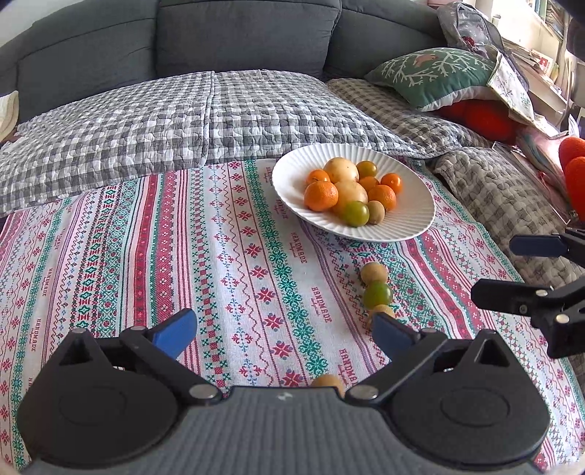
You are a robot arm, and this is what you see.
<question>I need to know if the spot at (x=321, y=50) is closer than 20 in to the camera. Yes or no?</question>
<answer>no</answer>
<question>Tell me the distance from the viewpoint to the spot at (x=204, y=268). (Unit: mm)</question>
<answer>265 mm or so.</answer>
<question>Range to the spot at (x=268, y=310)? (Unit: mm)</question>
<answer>The camera is 247 mm from the spot at (x=268, y=310).</answer>
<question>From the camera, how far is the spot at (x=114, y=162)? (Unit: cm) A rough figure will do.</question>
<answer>Maybe 34 cm.</answer>
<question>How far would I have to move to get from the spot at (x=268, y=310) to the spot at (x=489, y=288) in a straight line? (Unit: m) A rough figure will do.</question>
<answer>Best guess: 0.18 m.</answer>
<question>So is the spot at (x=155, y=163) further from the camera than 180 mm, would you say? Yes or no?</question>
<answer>yes</answer>
